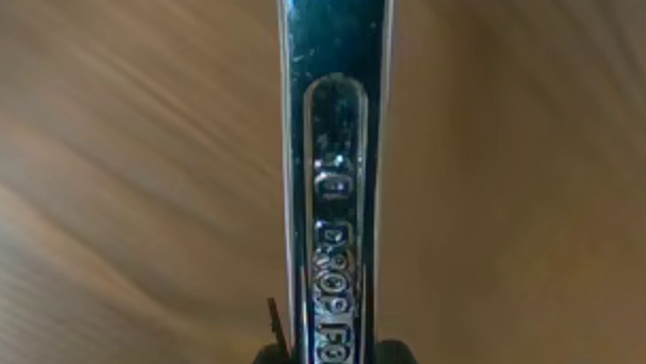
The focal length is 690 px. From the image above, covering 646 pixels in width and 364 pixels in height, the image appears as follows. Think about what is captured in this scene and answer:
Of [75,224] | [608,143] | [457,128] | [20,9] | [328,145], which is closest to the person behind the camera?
[328,145]

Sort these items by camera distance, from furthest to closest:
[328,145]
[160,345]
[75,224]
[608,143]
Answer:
[608,143] > [160,345] > [75,224] > [328,145]

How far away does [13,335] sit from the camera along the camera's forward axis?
0.285 metres

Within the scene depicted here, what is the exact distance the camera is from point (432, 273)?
0.336 meters

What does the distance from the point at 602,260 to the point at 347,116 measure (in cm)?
33.5

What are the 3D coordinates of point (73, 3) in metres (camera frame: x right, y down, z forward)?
(-0.097, -0.070, 0.265)

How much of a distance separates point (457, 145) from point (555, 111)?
0.180 feet

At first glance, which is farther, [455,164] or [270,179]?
[455,164]

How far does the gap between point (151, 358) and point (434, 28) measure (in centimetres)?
19.2

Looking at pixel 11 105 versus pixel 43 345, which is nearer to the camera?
pixel 11 105

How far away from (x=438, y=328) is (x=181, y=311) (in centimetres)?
12.6

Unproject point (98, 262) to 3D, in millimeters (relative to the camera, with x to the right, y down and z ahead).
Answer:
(-93, 33, 289)

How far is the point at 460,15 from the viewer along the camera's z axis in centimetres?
31.3

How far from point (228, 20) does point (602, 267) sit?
23.2 centimetres

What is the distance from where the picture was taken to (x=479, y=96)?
32.4cm

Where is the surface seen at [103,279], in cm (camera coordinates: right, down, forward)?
(-9.2, 4.1, 29.1)

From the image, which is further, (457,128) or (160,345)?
(457,128)

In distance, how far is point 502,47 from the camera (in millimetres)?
322

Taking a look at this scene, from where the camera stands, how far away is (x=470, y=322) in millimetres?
347

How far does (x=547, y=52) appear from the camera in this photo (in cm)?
33.0

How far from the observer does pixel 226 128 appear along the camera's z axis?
0.293m

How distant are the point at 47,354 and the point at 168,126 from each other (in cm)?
10.7

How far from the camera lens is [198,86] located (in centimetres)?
28.6
